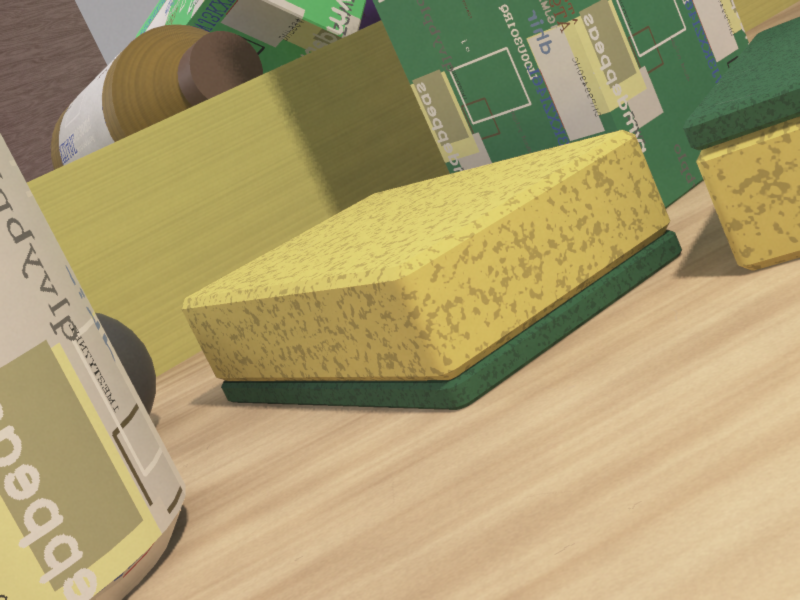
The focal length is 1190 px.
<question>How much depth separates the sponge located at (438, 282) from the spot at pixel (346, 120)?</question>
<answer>8.6in</answer>
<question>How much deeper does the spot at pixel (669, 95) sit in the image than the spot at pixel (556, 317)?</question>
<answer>2.8in</answer>
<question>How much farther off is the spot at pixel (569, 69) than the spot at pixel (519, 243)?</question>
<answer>2.5in</answer>
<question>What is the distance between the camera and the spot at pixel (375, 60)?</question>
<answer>17.8in</answer>
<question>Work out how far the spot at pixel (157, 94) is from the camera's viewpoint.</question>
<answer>18.3in</answer>
